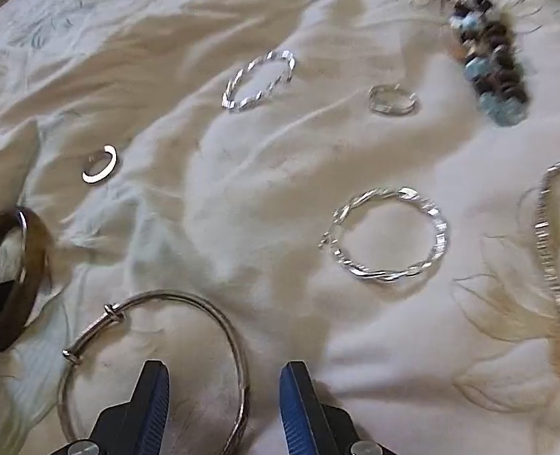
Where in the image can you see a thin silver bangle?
(242, 389)

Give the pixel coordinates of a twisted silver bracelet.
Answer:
(385, 239)

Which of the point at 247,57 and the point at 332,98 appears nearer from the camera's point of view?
the point at 332,98

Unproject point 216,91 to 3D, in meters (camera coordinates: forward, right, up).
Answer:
(0.193, -0.029, 0.067)

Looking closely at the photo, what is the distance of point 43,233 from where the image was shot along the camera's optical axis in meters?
0.168

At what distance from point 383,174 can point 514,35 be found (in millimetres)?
112

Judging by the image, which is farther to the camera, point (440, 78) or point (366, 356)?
point (440, 78)

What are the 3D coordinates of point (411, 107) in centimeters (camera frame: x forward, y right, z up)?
(16.1, 5.5, 5.0)

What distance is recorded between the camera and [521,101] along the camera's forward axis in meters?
0.144

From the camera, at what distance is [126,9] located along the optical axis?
0.907 ft

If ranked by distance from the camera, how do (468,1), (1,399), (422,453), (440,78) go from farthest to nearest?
(468,1) > (440,78) > (1,399) > (422,453)

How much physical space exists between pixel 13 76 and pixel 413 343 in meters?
0.326

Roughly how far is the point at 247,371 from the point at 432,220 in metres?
0.075

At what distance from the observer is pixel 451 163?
14.0cm

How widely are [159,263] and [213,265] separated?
2.1 centimetres

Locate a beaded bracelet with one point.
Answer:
(489, 50)

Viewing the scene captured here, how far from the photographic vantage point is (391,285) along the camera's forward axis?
0.120 meters

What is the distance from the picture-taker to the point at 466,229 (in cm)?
12.2

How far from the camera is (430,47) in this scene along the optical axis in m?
0.178

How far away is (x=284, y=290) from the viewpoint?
5.04 inches
